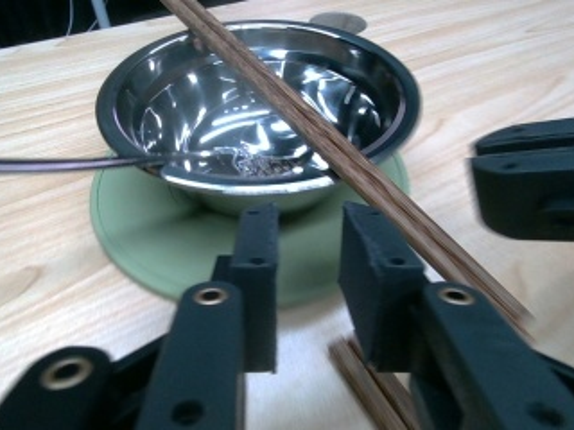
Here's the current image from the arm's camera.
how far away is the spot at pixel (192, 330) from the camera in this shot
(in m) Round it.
Around 0.06 m.
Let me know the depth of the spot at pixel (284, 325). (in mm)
Around 150 mm.
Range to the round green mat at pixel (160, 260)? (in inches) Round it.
Around 6 in.
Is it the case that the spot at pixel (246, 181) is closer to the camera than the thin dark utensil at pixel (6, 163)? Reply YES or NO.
NO.
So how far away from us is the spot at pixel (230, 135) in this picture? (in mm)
Around 205 mm.
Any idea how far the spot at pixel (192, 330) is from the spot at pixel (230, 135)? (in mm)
Around 157 mm.
